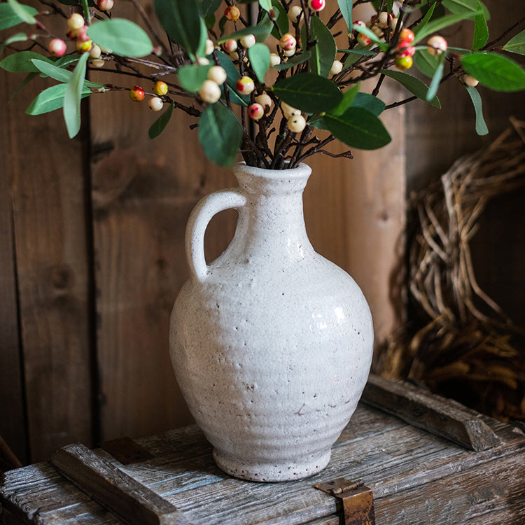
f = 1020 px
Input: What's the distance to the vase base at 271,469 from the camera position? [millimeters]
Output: 1014
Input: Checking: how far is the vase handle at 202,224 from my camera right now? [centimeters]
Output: 98.5
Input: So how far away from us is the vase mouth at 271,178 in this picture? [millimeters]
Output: 968
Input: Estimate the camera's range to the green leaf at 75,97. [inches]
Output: 33.9
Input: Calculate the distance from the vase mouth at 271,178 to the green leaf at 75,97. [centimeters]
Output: 20.7
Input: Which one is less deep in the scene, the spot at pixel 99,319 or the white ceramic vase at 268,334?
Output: white ceramic vase at 268,334
